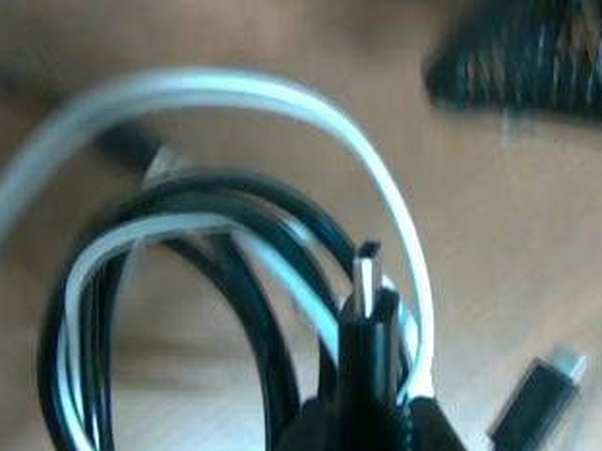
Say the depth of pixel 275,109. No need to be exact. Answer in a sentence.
It's 0.25 metres away.

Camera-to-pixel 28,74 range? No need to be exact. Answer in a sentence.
That's 0.23 metres.

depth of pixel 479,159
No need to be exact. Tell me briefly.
Maybe 0.26 metres.

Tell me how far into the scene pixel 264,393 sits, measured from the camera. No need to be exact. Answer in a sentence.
It's 0.22 metres away.

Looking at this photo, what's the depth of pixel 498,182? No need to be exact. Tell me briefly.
About 0.26 metres.

